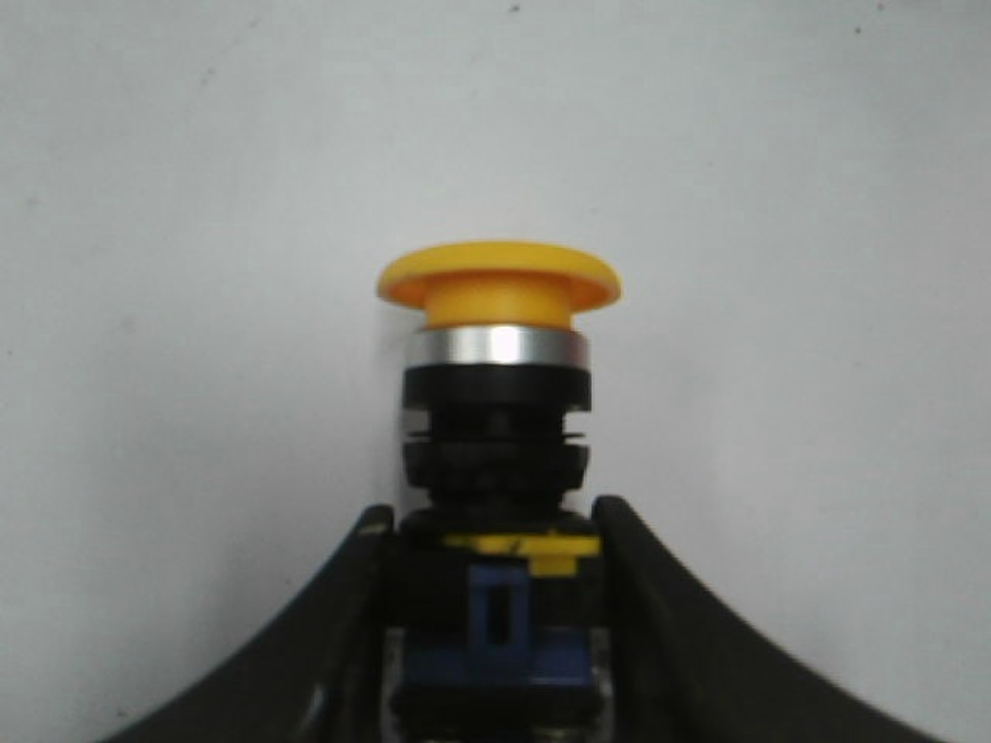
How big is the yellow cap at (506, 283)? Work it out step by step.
Physical size ≈ 3.6 cm
Opposite edges: (378, 282), (620, 285)
Size in pixels = √((620 - 378)² + (285 - 282)²) = 242 px
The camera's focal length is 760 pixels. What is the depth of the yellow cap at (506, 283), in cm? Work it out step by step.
Depth = focal length · physical size / size in pixels = 760 · 3.6 / 242 = 11.3 cm
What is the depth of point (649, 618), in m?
0.08
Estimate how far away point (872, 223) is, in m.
0.16
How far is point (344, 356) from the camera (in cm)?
14.4
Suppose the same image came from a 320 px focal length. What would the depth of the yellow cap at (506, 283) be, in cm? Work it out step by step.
Depth = focal length · physical size / size in pixels = 320 · 3.6 / 242 = 4.8 cm
